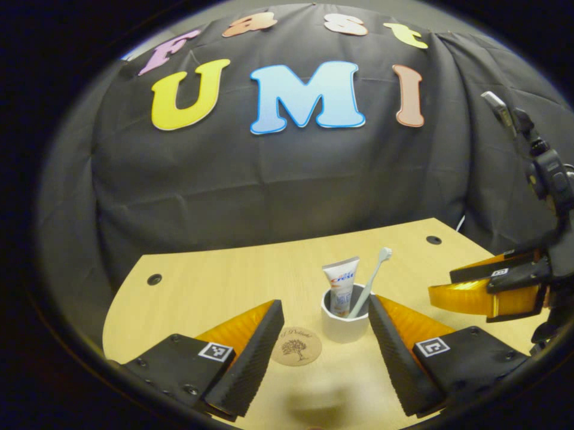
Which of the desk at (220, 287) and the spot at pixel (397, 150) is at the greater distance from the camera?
the spot at pixel (397, 150)
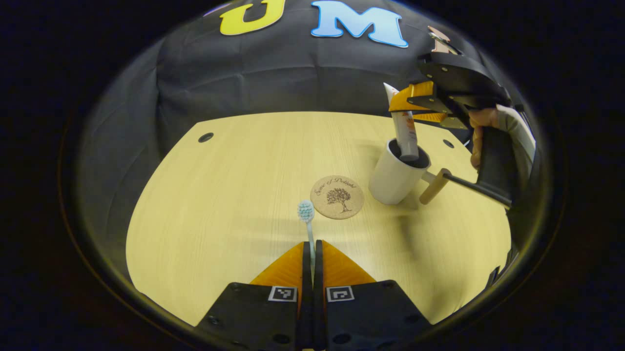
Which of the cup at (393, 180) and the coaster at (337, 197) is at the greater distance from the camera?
the coaster
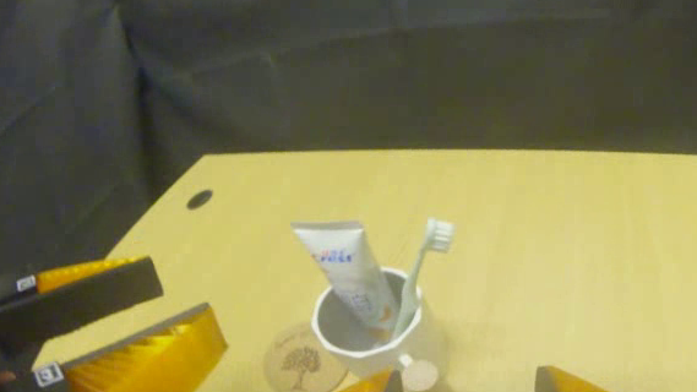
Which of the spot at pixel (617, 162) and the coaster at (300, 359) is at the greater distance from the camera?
the spot at pixel (617, 162)
